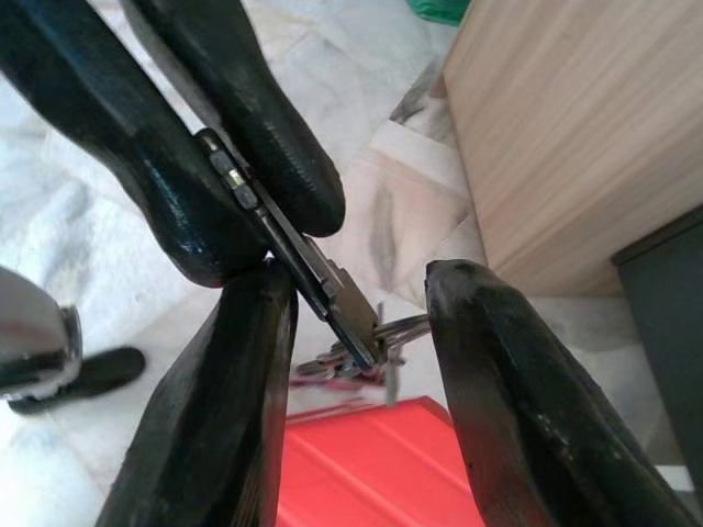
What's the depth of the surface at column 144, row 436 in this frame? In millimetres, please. 62 millimetres
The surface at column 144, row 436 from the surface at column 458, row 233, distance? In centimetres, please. 94.9 centimetres
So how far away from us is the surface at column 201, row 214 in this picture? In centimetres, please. 8.0 centimetres
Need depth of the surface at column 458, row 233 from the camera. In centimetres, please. 96.8 centimetres
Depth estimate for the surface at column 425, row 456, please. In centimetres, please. 35.5 centimetres
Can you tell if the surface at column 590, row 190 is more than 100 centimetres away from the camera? No
